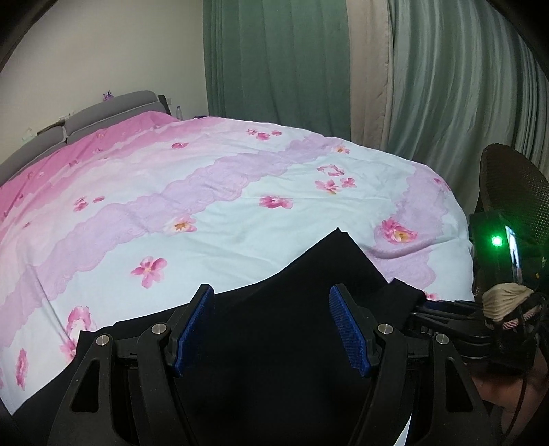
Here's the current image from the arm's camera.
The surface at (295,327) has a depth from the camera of 0.187 metres.
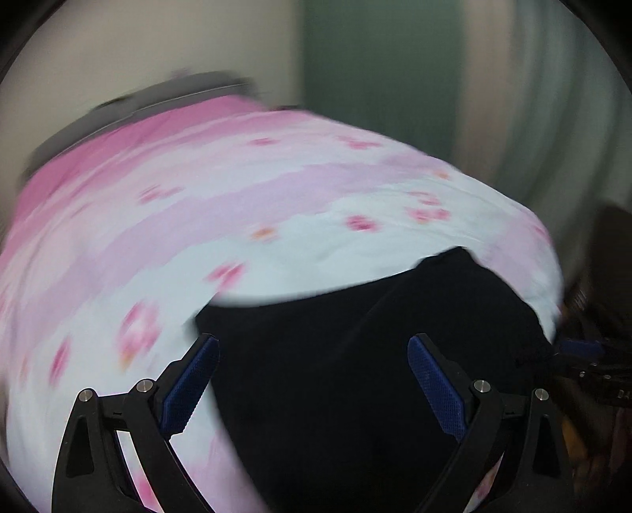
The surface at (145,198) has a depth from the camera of 0.429 metres.
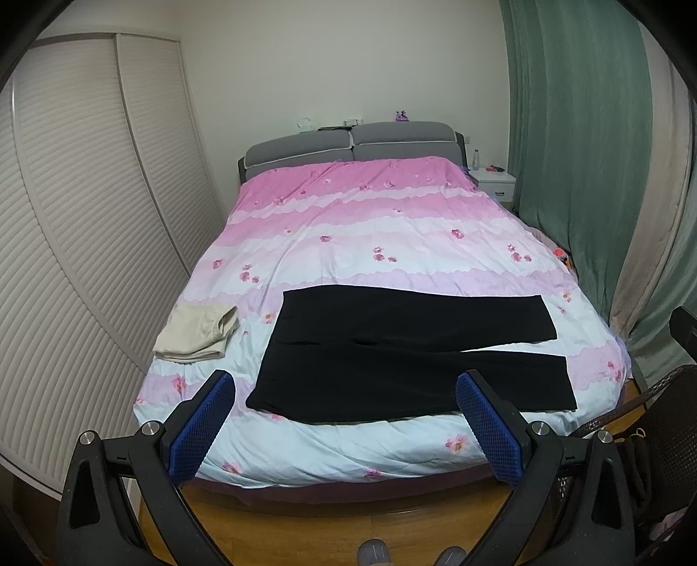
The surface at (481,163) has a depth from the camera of 2.202 metres.
